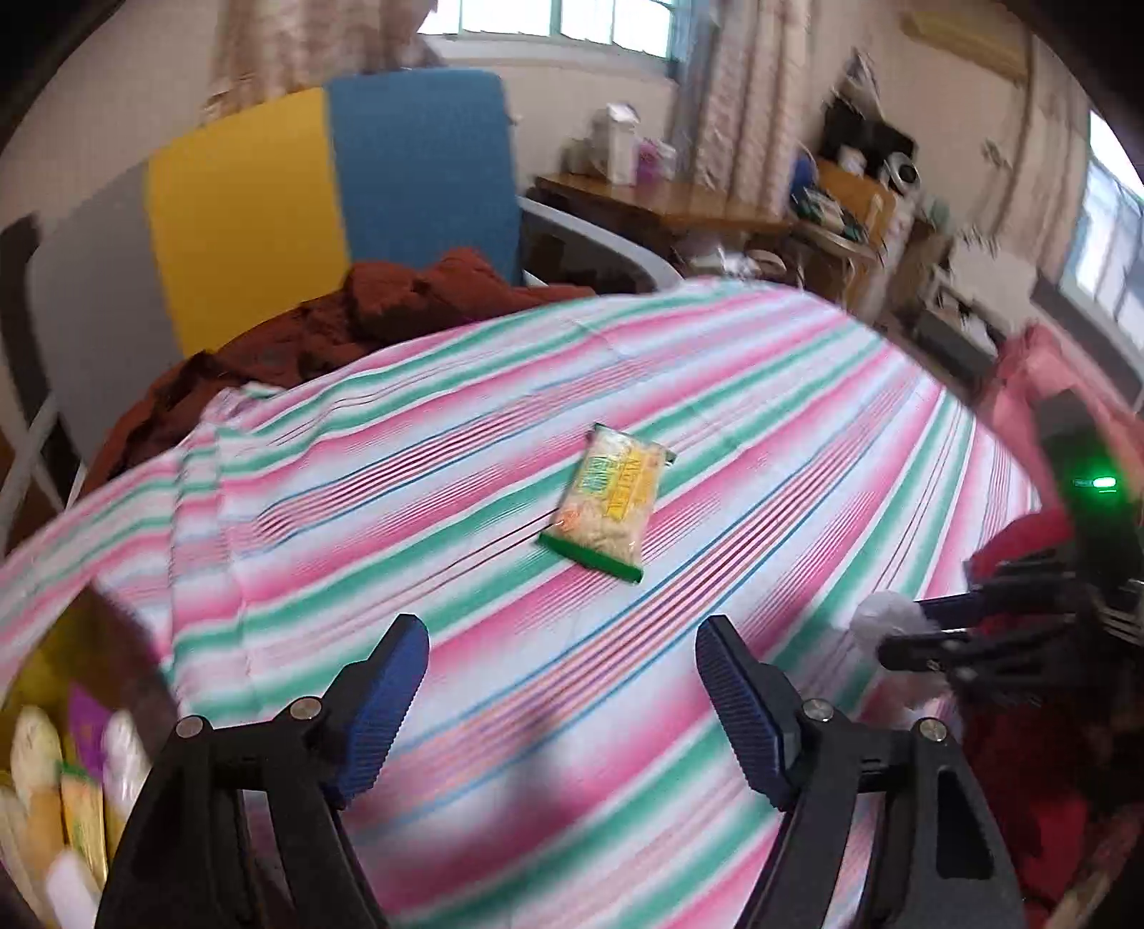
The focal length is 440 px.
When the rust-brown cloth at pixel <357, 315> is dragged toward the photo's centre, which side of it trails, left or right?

left

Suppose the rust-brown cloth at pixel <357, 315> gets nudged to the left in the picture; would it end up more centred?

no

